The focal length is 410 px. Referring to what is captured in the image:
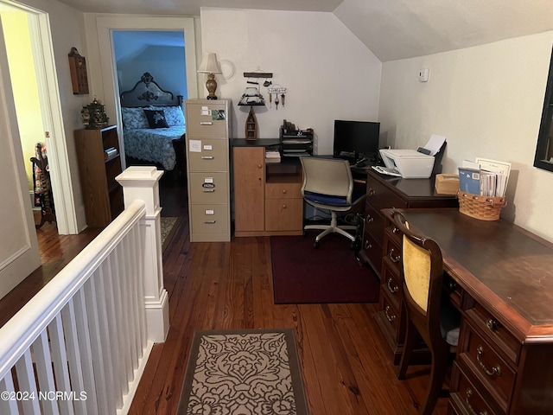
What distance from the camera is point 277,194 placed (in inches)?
155

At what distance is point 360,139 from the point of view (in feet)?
12.8

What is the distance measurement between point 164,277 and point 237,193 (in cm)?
112

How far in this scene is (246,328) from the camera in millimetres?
2520

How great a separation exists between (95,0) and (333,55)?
7.51 ft

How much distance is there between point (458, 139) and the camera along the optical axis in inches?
105

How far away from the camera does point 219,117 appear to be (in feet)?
12.0

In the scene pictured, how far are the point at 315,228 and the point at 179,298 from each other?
1.58 meters

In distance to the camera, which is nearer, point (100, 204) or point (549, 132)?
point (549, 132)

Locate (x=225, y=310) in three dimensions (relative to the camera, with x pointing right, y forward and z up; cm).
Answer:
(-33, 271, -68)

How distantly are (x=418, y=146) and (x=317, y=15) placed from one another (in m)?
1.73

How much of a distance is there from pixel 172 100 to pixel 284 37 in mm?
4326

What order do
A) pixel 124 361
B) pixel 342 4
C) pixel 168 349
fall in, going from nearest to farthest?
pixel 124 361 → pixel 168 349 → pixel 342 4

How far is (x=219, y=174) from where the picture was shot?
3809 millimetres

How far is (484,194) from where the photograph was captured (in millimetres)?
2061

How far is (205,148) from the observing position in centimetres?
373

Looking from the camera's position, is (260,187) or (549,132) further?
(260,187)

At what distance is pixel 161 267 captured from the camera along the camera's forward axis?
232 centimetres

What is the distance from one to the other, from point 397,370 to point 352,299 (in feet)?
2.45

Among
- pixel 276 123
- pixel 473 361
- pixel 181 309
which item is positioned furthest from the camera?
pixel 276 123

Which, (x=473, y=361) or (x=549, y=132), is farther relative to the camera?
(x=549, y=132)

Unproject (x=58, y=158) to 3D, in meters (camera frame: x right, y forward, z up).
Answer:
(-2.05, 3.86, 0.46)

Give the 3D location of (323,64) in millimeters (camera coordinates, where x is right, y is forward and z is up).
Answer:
(478, 4164, 1453)
